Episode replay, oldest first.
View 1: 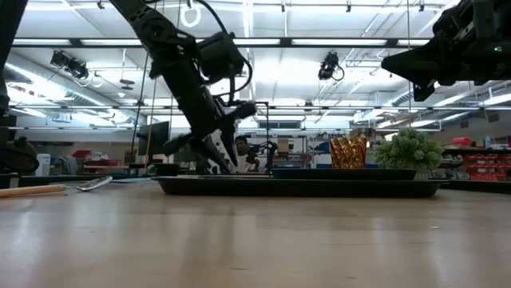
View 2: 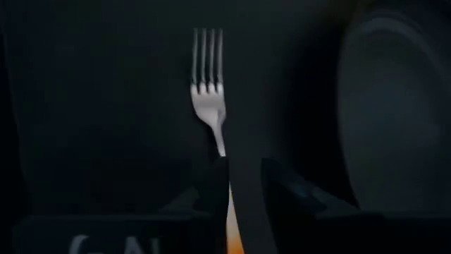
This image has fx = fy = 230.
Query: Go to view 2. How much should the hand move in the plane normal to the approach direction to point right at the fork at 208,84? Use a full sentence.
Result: Lining up the fingers on the fork at 208,84 means moving them 22 mm left and 33 mm up.
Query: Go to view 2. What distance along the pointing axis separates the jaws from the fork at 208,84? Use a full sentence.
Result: The fingertips would draw level with the fork at 208,84 after a forward move of 47 mm.
